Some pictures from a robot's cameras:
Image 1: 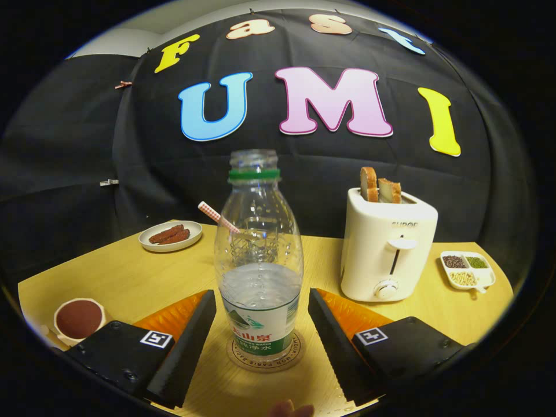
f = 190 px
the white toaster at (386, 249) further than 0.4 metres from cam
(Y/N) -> N
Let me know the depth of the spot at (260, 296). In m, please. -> 0.099 metres
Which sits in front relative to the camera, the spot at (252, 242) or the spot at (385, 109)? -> The spot at (252, 242)
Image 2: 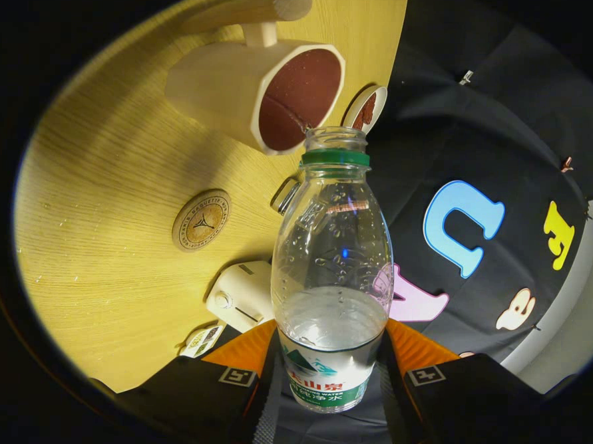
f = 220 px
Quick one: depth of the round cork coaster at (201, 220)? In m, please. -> 0.261 metres
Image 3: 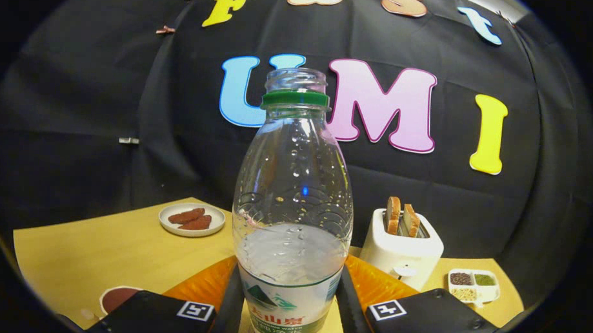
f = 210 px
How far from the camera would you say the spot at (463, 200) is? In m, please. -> 0.484 metres
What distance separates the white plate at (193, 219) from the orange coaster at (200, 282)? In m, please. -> 0.506 metres
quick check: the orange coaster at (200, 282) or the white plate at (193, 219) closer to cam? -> The orange coaster
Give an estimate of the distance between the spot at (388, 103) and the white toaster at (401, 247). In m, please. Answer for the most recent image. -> 0.462 metres
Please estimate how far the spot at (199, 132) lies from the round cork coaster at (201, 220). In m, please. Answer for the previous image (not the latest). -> 0.122 metres
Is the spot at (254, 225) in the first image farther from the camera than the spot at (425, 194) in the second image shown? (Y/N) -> N
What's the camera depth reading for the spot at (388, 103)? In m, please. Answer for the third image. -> 0.542 metres
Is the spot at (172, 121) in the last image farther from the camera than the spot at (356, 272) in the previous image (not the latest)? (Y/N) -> Y
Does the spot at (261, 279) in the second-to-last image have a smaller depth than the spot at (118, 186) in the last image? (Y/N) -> Y
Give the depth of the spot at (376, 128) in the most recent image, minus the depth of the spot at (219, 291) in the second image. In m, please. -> 0.218 metres
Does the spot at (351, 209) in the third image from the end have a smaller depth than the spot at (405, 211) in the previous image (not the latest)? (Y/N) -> Y
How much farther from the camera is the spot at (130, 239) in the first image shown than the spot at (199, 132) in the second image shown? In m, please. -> 0.281 metres
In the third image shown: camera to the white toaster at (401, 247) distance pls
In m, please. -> 0.247 metres
